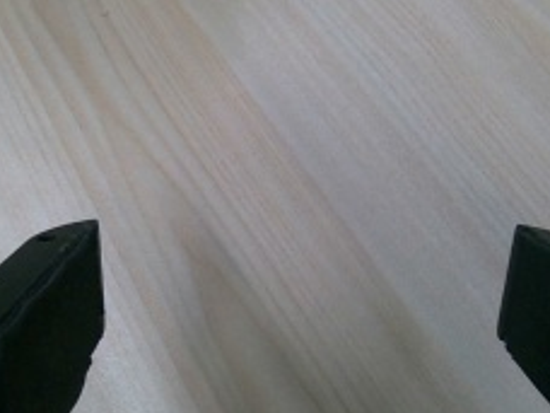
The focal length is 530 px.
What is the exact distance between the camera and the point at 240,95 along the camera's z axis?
0.156 metres

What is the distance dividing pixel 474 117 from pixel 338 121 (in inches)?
1.50

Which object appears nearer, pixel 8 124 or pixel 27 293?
pixel 27 293

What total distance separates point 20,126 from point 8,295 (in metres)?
0.105

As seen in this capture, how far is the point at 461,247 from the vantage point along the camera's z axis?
0.142 m

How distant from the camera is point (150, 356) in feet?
0.448

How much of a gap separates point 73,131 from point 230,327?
75 mm

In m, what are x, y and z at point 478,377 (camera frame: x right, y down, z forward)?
(0.051, 0.043, 0.133)

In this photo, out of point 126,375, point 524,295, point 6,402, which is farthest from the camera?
point 126,375

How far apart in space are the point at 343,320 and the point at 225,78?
7.8 cm

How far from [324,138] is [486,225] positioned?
1.96 inches

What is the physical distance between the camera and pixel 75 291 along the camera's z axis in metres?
0.082

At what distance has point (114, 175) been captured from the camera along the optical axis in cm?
15.0

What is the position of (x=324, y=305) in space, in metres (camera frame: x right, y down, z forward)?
(0.013, 0.026, 0.139)

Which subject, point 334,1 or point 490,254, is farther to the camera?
point 334,1

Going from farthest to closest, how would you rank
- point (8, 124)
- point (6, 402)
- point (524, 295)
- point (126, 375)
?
1. point (8, 124)
2. point (126, 375)
3. point (524, 295)
4. point (6, 402)

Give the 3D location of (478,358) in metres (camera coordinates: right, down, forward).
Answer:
(0.051, 0.038, 0.134)

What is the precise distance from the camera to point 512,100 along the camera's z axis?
0.153 meters

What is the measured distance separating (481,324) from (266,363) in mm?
56

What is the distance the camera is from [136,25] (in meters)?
0.164

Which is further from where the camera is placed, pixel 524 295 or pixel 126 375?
pixel 126 375

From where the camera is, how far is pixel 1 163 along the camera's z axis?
153mm

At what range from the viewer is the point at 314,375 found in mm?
134
